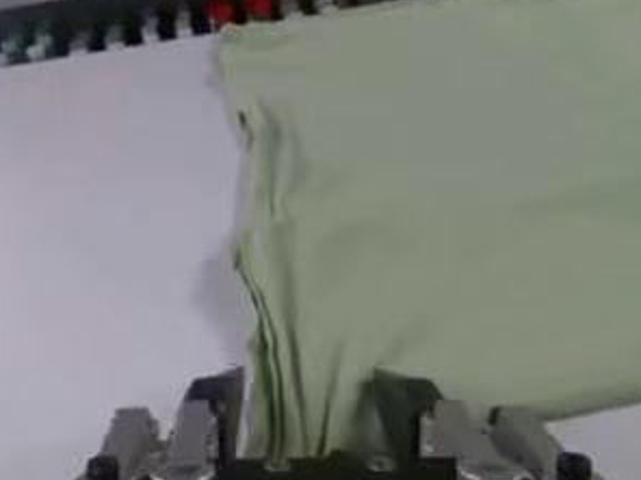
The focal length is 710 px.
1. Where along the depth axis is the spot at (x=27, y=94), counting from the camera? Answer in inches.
20.8 in
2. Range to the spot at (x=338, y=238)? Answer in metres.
0.323 m
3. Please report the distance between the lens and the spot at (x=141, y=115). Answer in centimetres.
47.0 cm
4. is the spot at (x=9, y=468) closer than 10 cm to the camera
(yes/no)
No
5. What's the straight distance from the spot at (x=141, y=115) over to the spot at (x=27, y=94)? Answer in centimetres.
12.4 cm
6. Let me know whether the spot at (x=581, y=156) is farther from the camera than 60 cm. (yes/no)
No
